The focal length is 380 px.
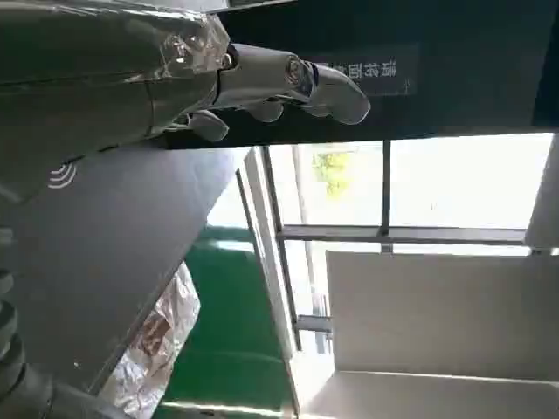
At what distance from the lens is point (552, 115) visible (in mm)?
349

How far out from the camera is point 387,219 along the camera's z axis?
2.862 m

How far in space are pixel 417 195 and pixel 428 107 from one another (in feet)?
8.133

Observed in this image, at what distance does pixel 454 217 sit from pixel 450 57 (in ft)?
8.576

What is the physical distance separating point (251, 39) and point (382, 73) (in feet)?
0.437

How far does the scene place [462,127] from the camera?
14.67 inches

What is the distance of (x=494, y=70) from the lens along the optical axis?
1.117 ft

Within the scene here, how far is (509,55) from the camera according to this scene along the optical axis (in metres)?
0.332

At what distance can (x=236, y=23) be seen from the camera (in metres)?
0.370

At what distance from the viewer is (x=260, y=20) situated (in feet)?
1.195

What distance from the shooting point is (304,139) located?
42.2 cm

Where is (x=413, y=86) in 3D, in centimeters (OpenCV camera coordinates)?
(12.9, -11.9, 36.5)

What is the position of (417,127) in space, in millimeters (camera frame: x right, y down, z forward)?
(140, -83, 385)

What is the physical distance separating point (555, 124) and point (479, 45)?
0.105m

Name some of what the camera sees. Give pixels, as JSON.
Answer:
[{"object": "windows", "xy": [452, 179]}]
